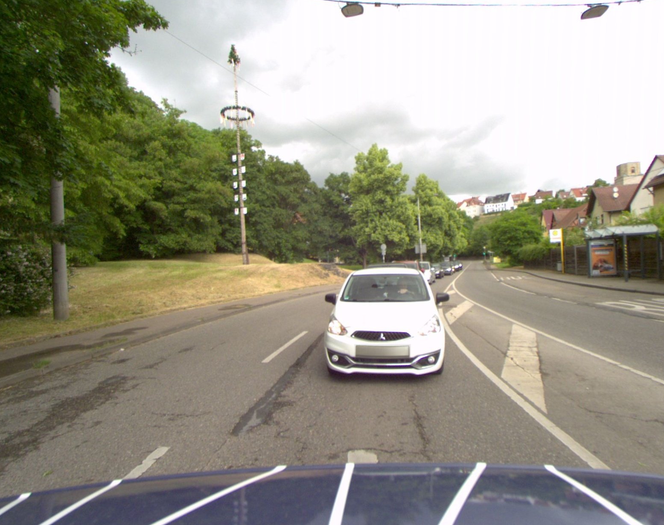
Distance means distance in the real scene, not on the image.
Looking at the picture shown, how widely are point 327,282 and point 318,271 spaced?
168cm

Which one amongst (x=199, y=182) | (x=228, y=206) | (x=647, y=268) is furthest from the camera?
(x=228, y=206)

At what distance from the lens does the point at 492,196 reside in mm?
36460

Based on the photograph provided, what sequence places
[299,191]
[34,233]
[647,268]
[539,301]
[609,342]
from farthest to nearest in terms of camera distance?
[299,191]
[647,268]
[539,301]
[34,233]
[609,342]

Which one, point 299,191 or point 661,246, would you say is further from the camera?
point 299,191

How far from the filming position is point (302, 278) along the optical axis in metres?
26.7

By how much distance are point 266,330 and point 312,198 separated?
53.8m

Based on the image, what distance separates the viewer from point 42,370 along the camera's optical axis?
20.5 feet

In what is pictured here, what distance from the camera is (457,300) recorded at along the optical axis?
51.6 feet

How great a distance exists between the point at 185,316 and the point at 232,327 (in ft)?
9.44

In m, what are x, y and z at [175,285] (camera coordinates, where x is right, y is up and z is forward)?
(-7.57, -1.14, 19.30)

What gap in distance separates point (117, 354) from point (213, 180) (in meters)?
35.8

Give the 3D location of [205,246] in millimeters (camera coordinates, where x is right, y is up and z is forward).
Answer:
(-12251, 1498, 38837)

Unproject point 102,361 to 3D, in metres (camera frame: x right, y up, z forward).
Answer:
(-4.19, -1.82, 7.31)

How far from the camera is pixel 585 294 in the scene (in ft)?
51.7

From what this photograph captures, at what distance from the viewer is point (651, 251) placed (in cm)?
1865

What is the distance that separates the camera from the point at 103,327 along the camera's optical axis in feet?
35.0

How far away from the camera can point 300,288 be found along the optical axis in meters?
23.9

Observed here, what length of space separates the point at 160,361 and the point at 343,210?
57373 mm

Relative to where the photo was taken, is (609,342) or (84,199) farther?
(84,199)

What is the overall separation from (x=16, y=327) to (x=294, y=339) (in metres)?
7.30

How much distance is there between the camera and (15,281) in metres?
11.5

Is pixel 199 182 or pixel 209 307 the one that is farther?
pixel 199 182
